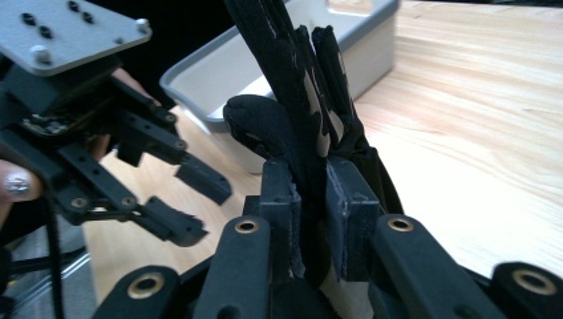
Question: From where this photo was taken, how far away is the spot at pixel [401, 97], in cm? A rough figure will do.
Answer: roughly 33 centimeters

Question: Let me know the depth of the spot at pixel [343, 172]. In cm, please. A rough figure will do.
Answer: roughly 9 centimeters

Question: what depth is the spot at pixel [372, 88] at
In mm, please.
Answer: roughly 360 millimeters

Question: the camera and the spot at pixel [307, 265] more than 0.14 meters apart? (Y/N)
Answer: N

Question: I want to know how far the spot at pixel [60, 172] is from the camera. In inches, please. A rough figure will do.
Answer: roughly 6 inches

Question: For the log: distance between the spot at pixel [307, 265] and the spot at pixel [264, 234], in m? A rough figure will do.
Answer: roughly 0.04 meters

